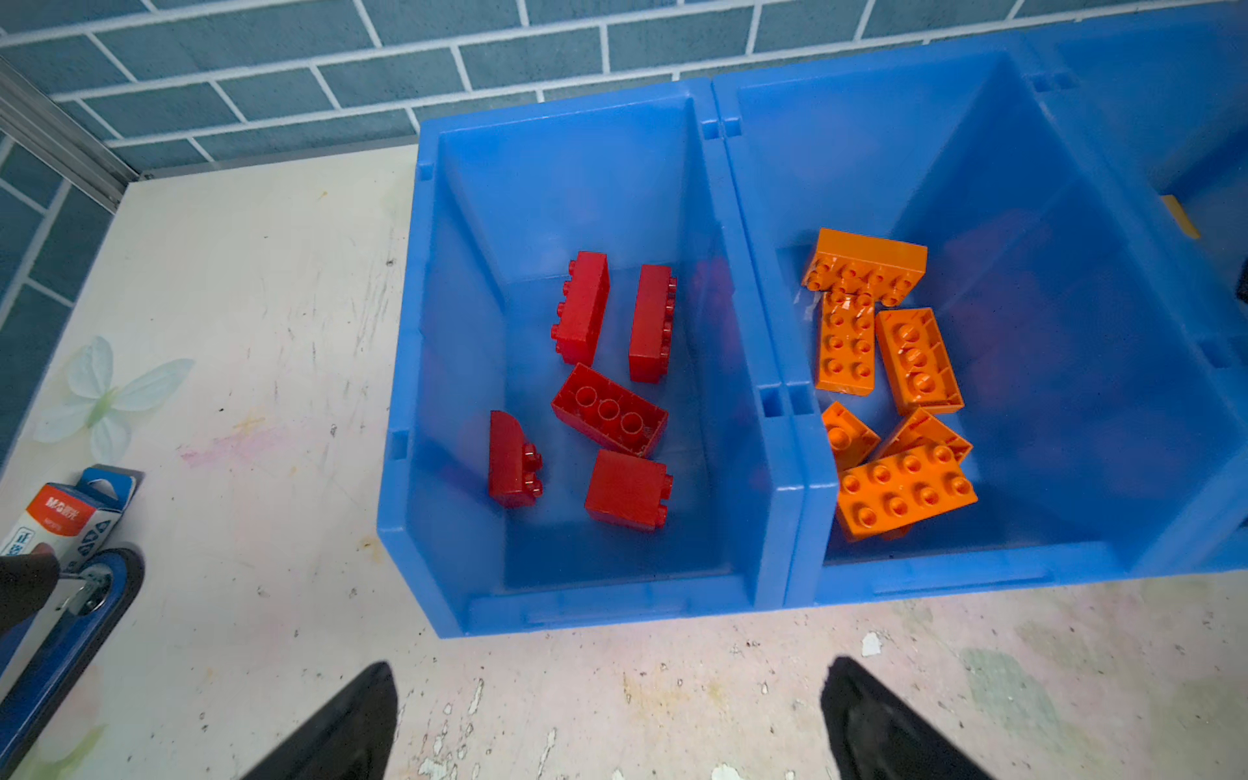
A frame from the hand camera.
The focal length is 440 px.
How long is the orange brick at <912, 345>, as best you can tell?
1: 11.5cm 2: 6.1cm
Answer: 2
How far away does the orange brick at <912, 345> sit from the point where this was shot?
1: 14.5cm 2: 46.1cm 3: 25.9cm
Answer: 3
